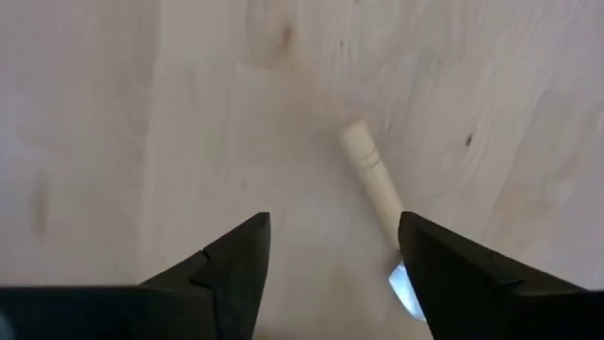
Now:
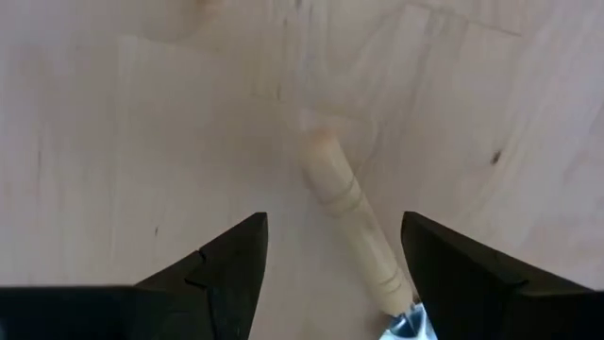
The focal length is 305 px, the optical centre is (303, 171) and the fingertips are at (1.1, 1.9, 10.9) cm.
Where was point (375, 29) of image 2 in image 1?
[386, 61]
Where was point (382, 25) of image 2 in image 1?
[390, 59]
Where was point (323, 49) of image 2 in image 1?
[355, 71]
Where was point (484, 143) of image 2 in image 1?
[459, 131]
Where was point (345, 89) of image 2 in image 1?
[369, 95]
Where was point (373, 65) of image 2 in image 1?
[385, 82]
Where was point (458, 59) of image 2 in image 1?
[438, 80]
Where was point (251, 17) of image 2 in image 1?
[313, 54]
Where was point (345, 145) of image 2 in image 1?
[369, 127]
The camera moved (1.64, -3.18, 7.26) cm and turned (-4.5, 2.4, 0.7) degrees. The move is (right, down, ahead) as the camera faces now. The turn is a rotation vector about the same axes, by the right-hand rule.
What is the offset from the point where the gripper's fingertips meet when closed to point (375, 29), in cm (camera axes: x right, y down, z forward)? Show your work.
Same point in image 1: (386, 61)
Lens distortion: small
Corrected for the turn = (386, 61) rotated by (4.5, -2.4, -0.7) degrees = (373, 33)
Disparity in y = 33 - 29 = 4 px, too small to triangulate
Depth ≈ 11.3 cm
Right of the camera = (x - centre x) * depth / focal length = (375 - 303) * 11.3 / 305 = 2.7 cm
Down from the camera = (y - centre y) * depth / focal length = (29 - 171) * 11.3 / 305 = -5.3 cm
Offset = (right, down, depth) - fingertips = (2.7, -5.3, 11.3) - (1.1, 1.9, 10.9) = (1.6, -7.2, 0.4) cm
Between the fingers? no
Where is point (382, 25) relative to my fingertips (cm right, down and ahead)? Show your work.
Same point in image 1: (390, 59)
Lens distortion: small
Corrected for the turn = (390, 59) rotated by (4.5, -2.4, -0.7) degrees = (377, 31)
Disparity in y = 31 - 25 = 6 px, too small to triangulate
Depth ≈ 11.3 cm
Right of the camera = (x - centre x) * depth / focal length = (382 - 303) * 11.3 / 305 = 2.9 cm
Down from the camera = (y - centre y) * depth / focal length = (25 - 171) * 11.3 / 305 = -5.4 cm
Offset = (right, down, depth) - fingertips = (2.9, -5.4, 11.3) - (1.1, 1.9, 10.9) = (1.8, -7.3, 0.4) cm
Between the fingers? no
